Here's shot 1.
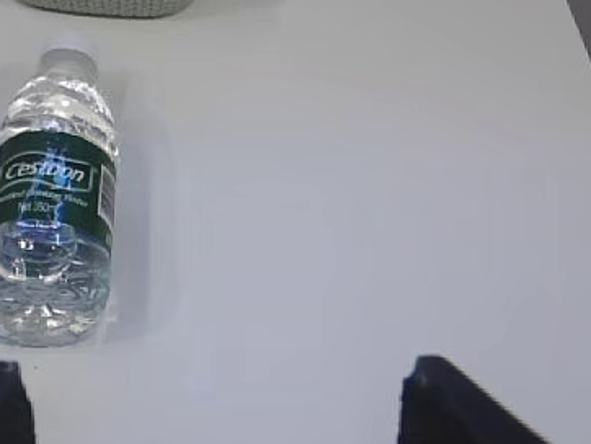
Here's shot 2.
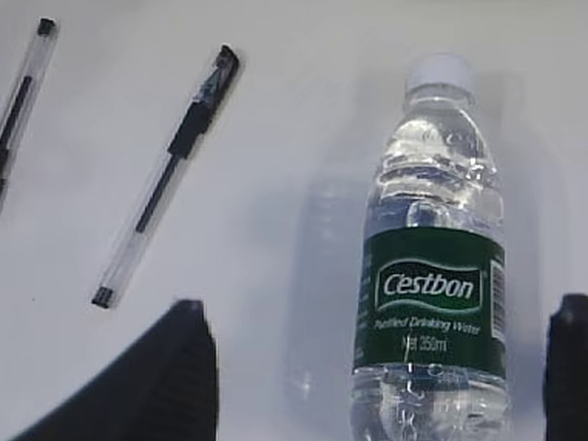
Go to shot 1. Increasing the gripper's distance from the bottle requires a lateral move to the right.
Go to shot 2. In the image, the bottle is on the right.
